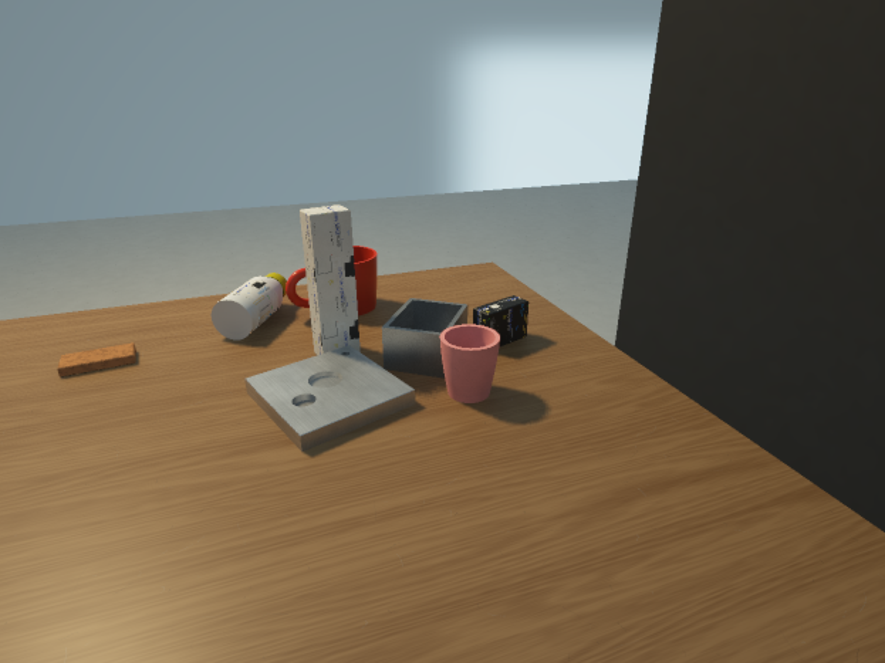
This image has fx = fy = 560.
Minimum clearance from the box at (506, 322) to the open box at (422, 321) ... 6mm
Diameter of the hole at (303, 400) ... 18mm
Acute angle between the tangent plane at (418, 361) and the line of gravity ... 0°
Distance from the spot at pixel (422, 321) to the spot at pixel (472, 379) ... 128mm
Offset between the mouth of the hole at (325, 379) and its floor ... 5mm
